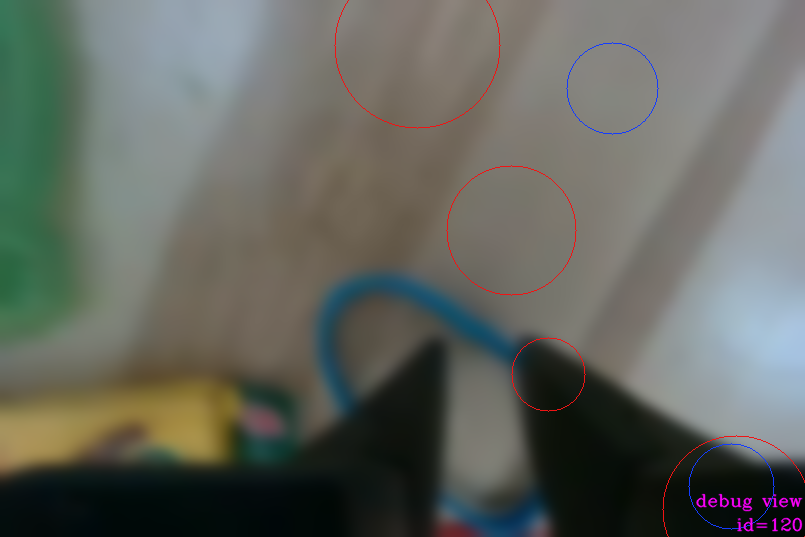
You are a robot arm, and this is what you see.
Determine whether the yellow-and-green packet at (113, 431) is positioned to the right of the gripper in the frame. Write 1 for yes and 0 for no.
0
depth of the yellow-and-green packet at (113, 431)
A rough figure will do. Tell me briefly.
I'd estimate 100 millimetres.
